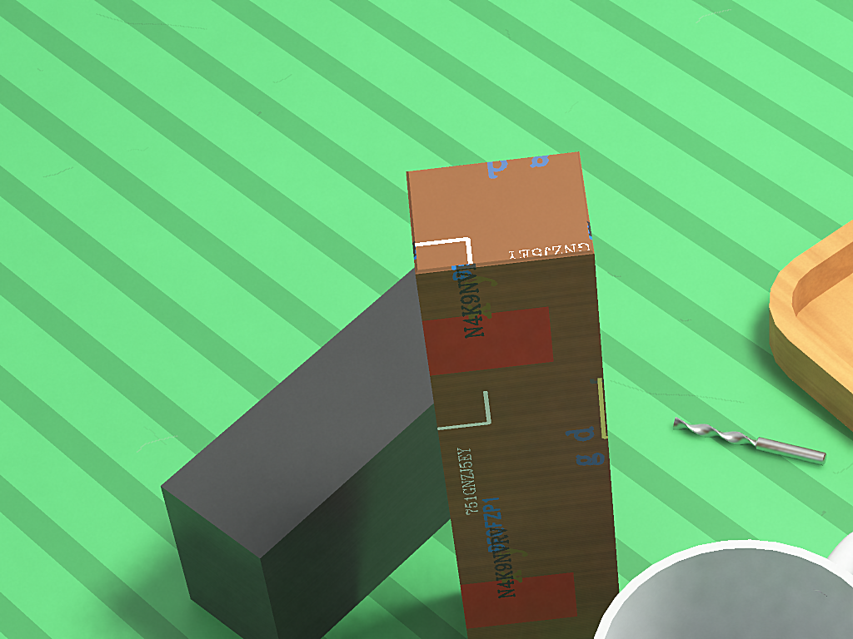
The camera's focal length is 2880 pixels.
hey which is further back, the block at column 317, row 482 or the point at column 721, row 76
point at column 721, row 76

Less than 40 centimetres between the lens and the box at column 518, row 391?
no

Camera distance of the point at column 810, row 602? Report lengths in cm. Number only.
86.1

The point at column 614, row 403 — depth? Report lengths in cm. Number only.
100.5

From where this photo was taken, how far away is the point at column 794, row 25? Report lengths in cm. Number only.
112.0

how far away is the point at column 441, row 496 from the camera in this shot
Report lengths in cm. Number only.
96.6

